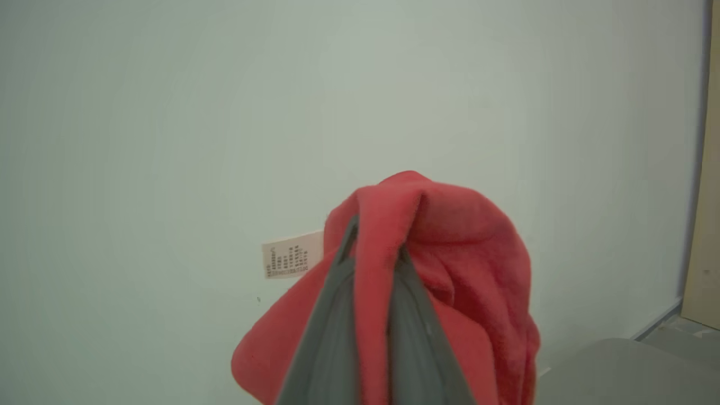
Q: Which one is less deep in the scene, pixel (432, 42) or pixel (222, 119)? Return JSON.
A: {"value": "pixel (222, 119)"}
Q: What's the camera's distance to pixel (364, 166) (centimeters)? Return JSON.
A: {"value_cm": 46.7}
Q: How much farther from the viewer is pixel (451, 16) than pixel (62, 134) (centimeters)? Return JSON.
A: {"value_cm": 20.2}
